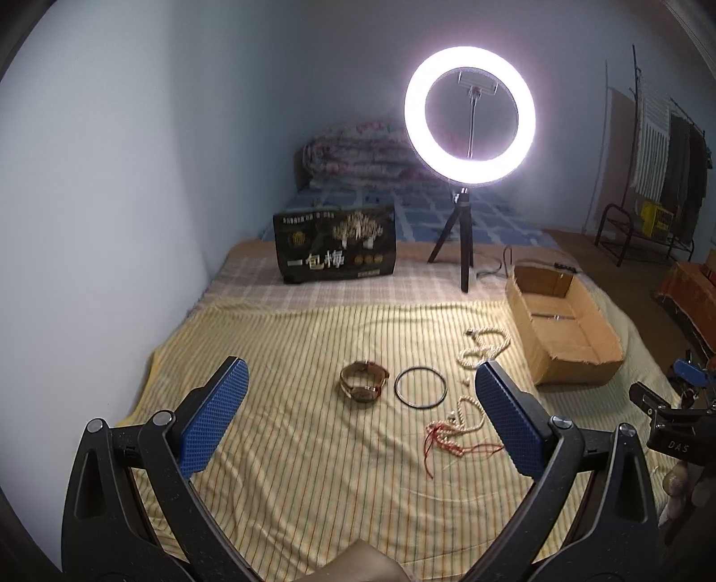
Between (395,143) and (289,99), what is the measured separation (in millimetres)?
505

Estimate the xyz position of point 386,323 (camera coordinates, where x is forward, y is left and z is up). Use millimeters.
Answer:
(446, -45, -66)

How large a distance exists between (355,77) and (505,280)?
135.3cm

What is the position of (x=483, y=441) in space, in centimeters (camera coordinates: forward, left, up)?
(26.4, -14.8, -18.9)

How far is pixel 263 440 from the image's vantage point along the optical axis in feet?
0.89

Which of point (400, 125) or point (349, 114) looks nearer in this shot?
point (400, 125)

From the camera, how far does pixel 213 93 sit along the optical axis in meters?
0.45

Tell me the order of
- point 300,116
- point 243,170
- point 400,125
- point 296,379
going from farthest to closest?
1. point 300,116
2. point 400,125
3. point 243,170
4. point 296,379

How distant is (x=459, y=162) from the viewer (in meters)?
0.44

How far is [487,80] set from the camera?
33.8cm

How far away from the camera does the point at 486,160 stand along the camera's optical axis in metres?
0.44

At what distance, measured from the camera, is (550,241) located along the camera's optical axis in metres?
0.78

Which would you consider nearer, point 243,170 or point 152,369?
point 152,369

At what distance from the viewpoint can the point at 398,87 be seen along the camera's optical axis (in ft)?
4.09

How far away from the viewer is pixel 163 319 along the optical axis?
0.38 meters

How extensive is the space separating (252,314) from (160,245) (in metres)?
0.21

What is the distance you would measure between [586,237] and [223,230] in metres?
2.42

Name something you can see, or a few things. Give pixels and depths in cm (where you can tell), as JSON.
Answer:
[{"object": "black tripod", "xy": [465, 242], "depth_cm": 51.4}, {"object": "brown watch", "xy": [363, 385], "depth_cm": 34.6}, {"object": "black bangle", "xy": [420, 387]}, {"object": "cream bead necklace", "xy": [484, 346]}, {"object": "black printed bag", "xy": [335, 251], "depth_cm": 53.0}, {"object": "cable", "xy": [505, 262]}]
